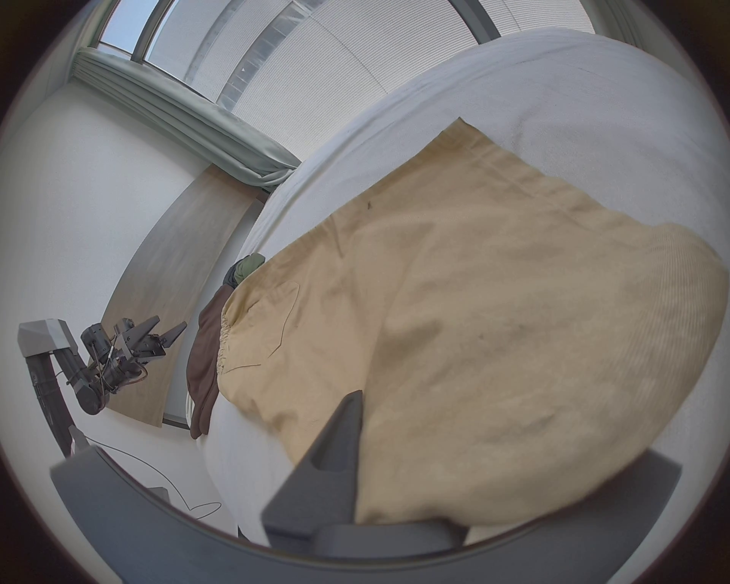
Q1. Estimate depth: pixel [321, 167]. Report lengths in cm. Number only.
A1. 51.9

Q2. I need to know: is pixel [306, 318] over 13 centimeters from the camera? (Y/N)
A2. Y.

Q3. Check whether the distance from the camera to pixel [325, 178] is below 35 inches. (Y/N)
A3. Y.

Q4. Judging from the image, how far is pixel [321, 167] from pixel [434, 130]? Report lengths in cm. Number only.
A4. 39.9

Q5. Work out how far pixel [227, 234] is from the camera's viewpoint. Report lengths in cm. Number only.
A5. 95.2

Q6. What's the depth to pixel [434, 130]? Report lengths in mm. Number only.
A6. 223

